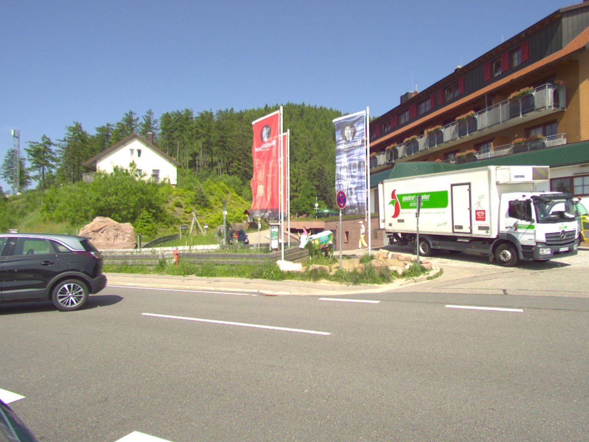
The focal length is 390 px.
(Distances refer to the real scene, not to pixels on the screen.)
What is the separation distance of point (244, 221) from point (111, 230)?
2269cm

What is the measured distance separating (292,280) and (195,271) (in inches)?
181

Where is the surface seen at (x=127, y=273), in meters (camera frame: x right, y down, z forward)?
(-6.96, 2.11, 16.46)

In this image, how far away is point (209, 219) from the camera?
150ft

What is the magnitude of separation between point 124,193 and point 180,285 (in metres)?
23.6

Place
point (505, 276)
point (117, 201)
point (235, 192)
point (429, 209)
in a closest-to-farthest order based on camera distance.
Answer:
1. point (505, 276)
2. point (429, 209)
3. point (117, 201)
4. point (235, 192)

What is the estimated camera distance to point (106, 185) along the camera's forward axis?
33.8 meters

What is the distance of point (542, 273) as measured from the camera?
40.1 ft

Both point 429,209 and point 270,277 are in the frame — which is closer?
point 270,277

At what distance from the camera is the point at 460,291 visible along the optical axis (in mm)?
9992

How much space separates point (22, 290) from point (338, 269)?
9.31 metres

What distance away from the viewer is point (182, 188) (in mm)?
51781

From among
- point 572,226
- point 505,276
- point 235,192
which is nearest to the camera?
point 505,276

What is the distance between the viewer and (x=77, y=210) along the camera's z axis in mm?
33600

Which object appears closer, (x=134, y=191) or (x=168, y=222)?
(x=134, y=191)

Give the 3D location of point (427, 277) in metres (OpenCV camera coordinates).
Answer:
(4.28, 1.75, 12.27)

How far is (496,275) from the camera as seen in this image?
12.2 m

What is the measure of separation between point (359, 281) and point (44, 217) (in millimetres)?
39365

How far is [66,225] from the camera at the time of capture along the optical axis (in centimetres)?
3535

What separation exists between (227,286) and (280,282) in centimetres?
172

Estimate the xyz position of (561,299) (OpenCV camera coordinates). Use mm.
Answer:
(5882, 1690, 8319)

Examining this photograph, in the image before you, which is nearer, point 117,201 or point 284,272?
point 284,272

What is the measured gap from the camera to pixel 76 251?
8.29 meters
